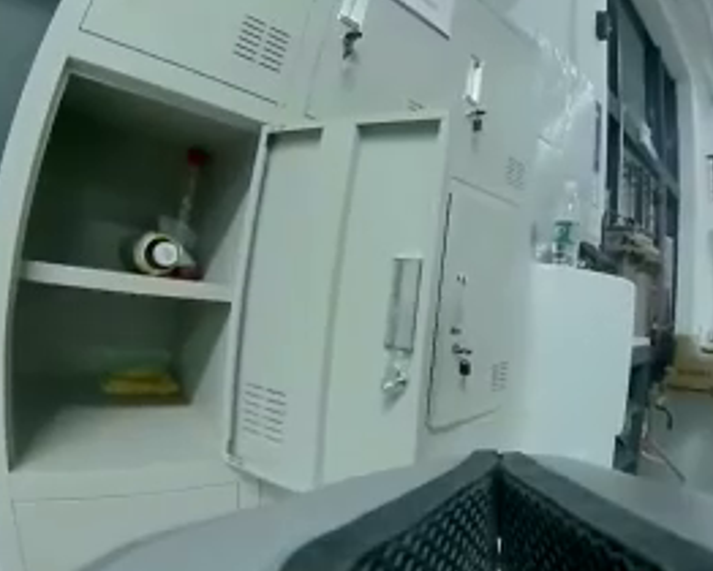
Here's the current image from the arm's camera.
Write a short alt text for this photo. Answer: An open metal locker with a few items on its two shelves, seen from a robot's camera.
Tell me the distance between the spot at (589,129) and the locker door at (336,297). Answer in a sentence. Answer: Going straight from the spot at (589,129) to the locker door at (336,297) covers 112.9 cm.
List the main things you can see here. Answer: Lockers, an open locker door, shelf, bottles, yellow item
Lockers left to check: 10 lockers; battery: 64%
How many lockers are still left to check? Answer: 10 lockers
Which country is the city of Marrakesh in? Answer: Morocco
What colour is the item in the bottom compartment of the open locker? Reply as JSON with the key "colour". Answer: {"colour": "yellow"}
